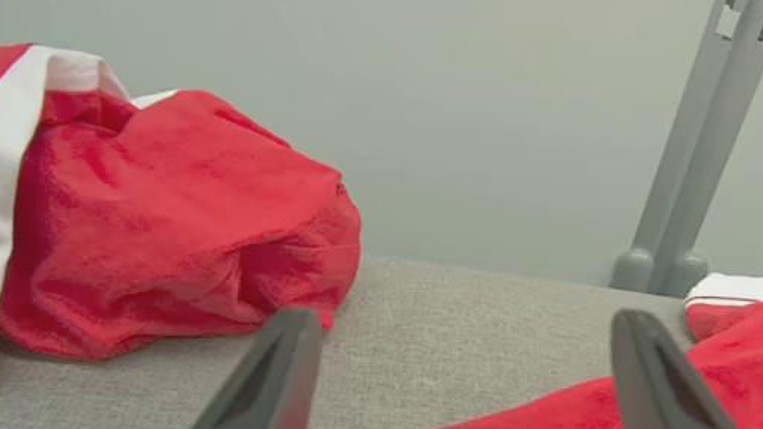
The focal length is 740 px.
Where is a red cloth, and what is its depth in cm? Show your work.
Location: (172, 231)
Opposite edges: (43, 47), (115, 353)
Apparent size = √((115 − 43)² + (353 − 47)²) = 314 px
Real size ≈ 12.2 cm
Depth = focal length × real size / apparent size = 740 × 12.2 / 314 = 28.8 cm
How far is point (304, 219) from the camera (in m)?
0.30
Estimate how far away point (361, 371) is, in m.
0.31
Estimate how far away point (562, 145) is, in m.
0.72
